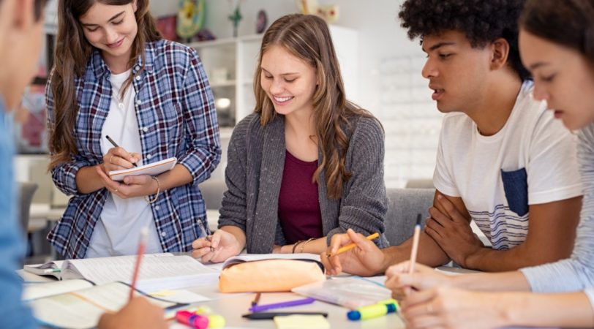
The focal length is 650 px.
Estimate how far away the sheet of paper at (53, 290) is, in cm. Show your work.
Edges: (22, 296), (90, 282)
True size across the line of sight ≈ 13.1 cm
Size in pixels = √((90 − 22)² + (296 − 282)²) = 69 px
Depth = focal length × true size / size in pixels = 650 × 13.1 / 69 = 123.4 cm
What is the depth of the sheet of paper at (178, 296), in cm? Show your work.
Edges: (147, 293), (210, 300)
True size across the line of sight ≈ 12.1 cm
Size in pixels = √((210 − 147)² + (300 − 293)²) = 63 px
Depth = focal length × true size / size in pixels = 650 × 12.1 / 63 = 124.8 cm
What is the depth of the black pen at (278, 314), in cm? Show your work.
Edges: (241, 317), (328, 313)
True size across the line of sight ≈ 14.4 cm
Size in pixels = √((328 − 241)² + (317 − 313)²) = 87 px
Depth = focal length × true size / size in pixels = 650 × 14.4 / 87 = 107.6 cm
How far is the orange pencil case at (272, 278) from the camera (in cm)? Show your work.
Edges: (219, 277), (325, 275)
True size across the line of sight ≈ 20.9 cm
Size in pixels = √((325 − 219)² + (277 − 275)²) = 106 px
Depth = focal length × true size / size in pixels = 650 × 20.9 / 106 = 128.2 cm
